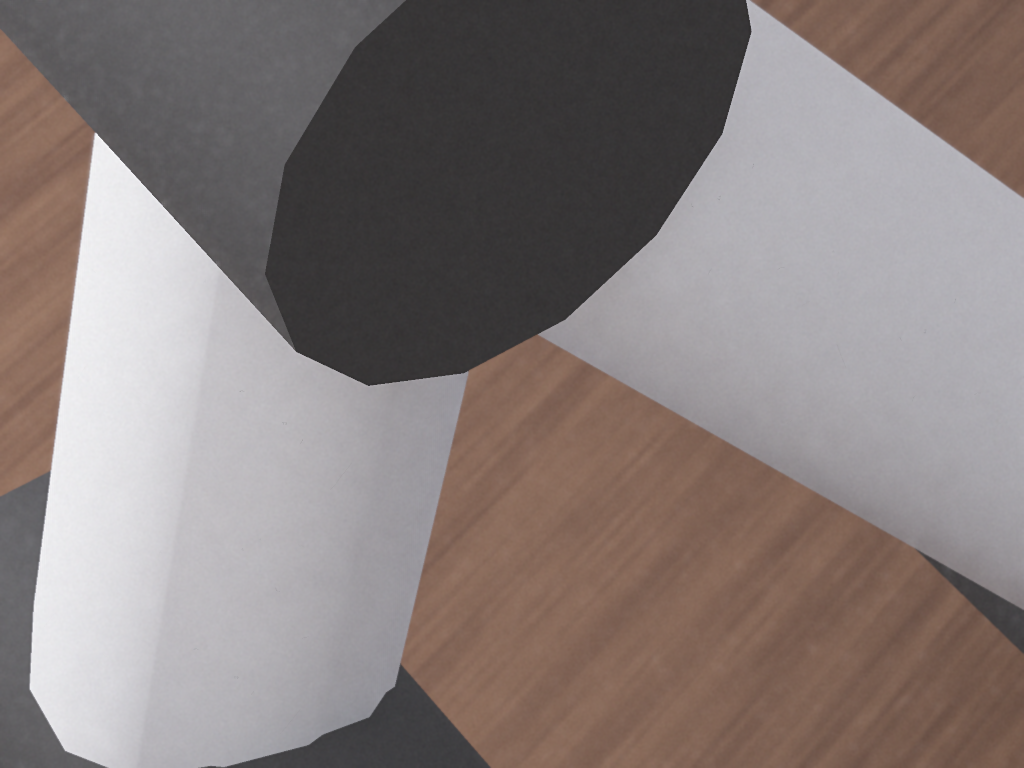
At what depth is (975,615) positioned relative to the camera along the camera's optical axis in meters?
0.903

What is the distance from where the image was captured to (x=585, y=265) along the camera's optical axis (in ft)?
1.976

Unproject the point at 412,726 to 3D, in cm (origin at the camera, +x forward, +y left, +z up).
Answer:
(69.6, 2.1, -7.3)

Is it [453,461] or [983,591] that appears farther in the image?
[453,461]

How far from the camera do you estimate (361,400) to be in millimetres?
617

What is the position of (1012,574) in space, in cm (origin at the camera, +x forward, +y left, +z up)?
(73.9, -11.3, -4.3)

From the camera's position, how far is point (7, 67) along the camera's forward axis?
3.433 feet

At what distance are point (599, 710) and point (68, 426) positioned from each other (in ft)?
0.874

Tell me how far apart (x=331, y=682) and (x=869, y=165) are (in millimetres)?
152

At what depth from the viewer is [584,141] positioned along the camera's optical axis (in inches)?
22.76

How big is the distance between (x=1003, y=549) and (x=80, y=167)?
392 millimetres

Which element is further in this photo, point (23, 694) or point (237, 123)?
point (23, 694)

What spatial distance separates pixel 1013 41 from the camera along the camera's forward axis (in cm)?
106.2

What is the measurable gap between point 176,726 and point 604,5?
19.5 cm

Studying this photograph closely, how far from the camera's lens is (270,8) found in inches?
21.13

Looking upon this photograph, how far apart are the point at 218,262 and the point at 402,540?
10.1cm

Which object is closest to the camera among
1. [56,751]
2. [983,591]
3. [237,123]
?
[237,123]

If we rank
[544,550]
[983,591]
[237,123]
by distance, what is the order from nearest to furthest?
[237,123], [983,591], [544,550]

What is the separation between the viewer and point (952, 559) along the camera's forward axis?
2.420 feet

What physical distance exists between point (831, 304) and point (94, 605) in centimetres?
16.0

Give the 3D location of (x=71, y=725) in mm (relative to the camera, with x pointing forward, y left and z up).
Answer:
(685, 92, -71)

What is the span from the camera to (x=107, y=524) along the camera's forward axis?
0.647 meters

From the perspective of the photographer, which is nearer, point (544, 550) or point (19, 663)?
point (19, 663)
